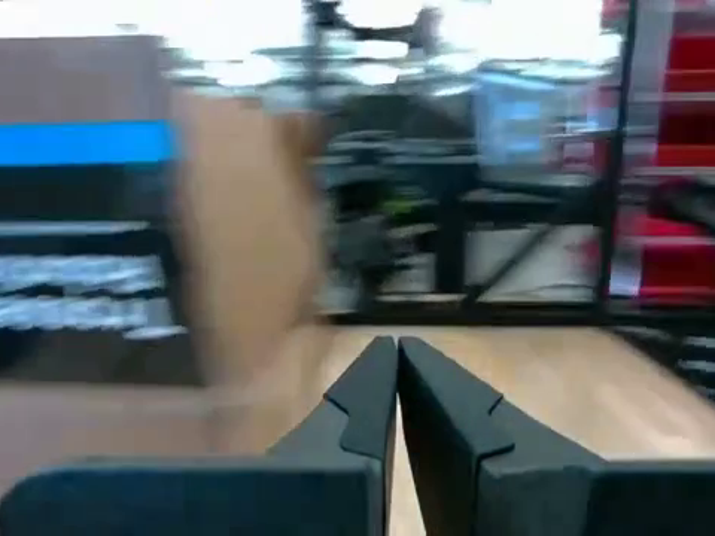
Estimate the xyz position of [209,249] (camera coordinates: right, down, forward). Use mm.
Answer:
(-55, -7, 177)

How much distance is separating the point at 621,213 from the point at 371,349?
0.774 metres

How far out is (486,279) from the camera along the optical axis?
2.687ft

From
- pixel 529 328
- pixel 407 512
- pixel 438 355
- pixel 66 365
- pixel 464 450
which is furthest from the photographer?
pixel 529 328

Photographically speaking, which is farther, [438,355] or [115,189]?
[115,189]

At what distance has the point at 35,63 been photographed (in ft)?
0.491

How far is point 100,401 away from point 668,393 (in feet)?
1.982

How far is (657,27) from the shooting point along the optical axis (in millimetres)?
674

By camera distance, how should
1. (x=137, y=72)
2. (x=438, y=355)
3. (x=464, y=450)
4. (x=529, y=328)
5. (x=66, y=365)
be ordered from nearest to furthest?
(x=464, y=450) → (x=438, y=355) → (x=137, y=72) → (x=66, y=365) → (x=529, y=328)

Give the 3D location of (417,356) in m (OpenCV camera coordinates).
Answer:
(0.012, 0.017, 0.093)

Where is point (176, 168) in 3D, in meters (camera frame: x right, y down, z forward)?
(-0.060, -0.033, 0.158)

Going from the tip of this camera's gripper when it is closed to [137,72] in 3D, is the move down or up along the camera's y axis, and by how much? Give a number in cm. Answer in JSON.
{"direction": "up", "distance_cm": 8.2}

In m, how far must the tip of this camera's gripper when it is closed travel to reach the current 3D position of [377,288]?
0.706

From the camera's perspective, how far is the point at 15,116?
0.503 feet

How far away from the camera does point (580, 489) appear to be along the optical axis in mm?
37

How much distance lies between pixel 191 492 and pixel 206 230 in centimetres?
14.9

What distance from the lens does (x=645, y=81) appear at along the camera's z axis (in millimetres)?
692

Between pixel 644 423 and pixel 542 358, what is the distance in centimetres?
17.4

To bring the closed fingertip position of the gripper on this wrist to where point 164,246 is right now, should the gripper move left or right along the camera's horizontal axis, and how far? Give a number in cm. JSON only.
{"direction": "left", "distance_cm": 7.6}

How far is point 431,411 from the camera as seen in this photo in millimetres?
76

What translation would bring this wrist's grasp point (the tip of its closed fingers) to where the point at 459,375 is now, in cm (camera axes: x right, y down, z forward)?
(0.9, -0.2, -2.6)

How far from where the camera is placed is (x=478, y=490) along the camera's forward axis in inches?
2.27

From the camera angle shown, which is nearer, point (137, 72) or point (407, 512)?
point (137, 72)

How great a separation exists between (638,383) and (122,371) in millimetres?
600

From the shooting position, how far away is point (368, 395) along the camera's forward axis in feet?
0.246

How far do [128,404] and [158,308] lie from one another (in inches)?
1.88

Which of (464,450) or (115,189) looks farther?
(115,189)
